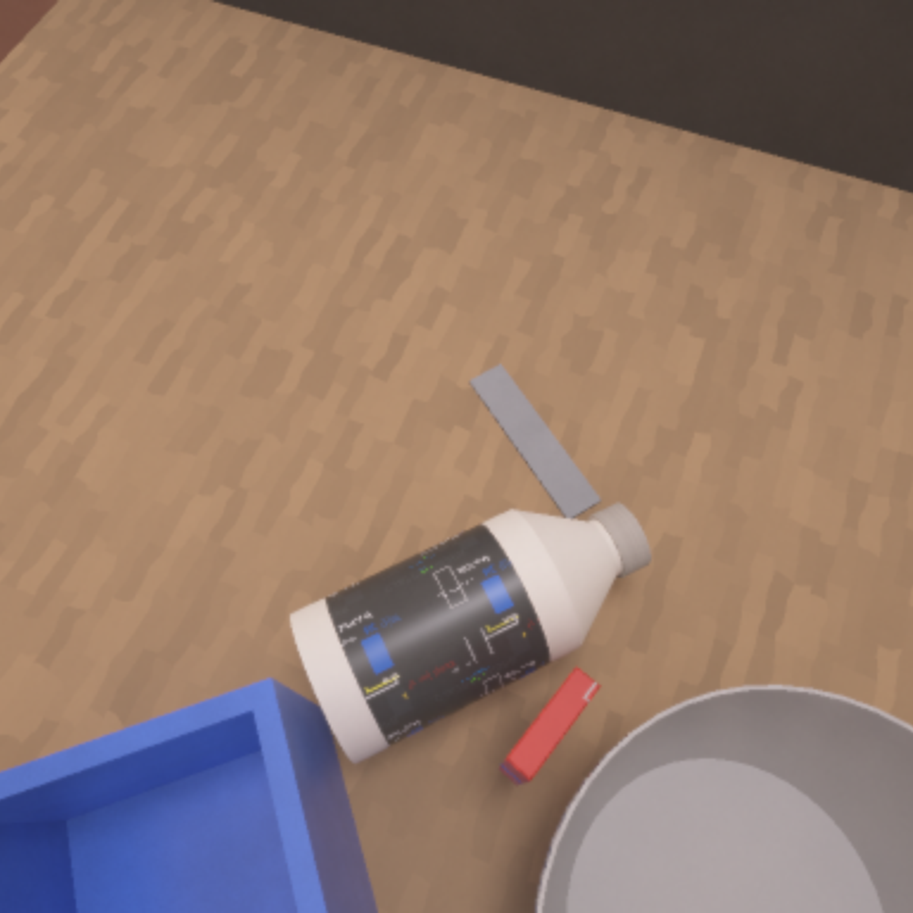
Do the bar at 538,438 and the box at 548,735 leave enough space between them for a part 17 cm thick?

no

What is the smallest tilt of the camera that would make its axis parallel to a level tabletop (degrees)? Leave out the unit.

66

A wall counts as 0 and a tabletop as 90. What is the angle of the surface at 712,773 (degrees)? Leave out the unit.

90

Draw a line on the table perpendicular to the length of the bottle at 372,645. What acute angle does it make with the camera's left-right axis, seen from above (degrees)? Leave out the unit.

67

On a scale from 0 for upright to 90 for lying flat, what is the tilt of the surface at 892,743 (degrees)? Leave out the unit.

5

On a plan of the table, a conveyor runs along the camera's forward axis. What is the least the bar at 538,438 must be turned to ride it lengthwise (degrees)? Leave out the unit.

29

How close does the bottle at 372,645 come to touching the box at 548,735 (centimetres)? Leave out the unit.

1

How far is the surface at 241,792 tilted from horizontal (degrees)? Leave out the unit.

0

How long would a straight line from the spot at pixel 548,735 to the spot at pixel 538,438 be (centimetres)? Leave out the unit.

17

